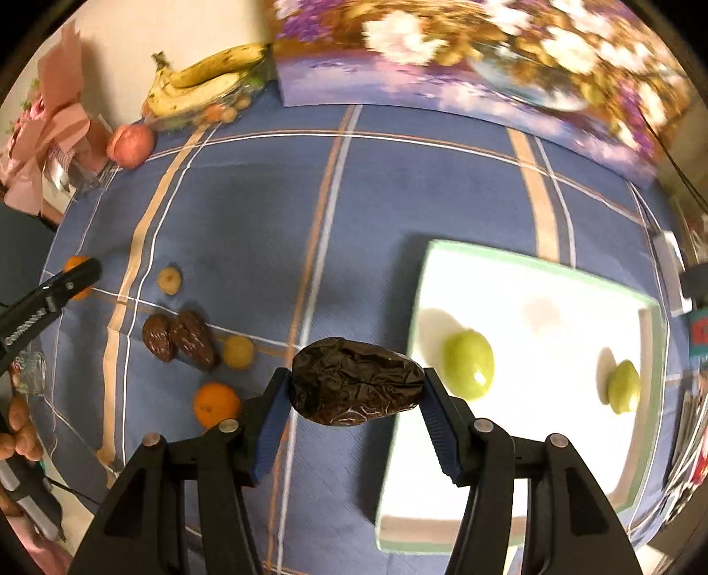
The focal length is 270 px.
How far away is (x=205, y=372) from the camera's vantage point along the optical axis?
8.08 inches

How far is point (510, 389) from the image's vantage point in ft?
0.590

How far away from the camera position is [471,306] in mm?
200

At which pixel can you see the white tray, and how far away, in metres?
(531,283), 0.199 metres

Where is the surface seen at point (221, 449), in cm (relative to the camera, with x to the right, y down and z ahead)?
(-3.6, 4.0, 6.0)

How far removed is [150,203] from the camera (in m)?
0.264

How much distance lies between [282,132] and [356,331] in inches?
9.82

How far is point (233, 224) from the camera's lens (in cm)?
23.8

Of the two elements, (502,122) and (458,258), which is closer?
(458,258)

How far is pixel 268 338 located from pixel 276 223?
104 mm

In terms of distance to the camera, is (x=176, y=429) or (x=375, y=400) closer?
(x=375, y=400)

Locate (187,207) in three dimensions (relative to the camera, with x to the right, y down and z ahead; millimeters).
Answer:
(-186, -108, 252)

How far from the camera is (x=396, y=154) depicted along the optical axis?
24.3 cm

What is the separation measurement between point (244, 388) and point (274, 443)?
0.454 ft

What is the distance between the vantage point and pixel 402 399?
0.097 meters

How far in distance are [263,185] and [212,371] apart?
18.5 cm

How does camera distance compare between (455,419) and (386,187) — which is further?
(386,187)

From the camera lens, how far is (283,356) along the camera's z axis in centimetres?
20.5
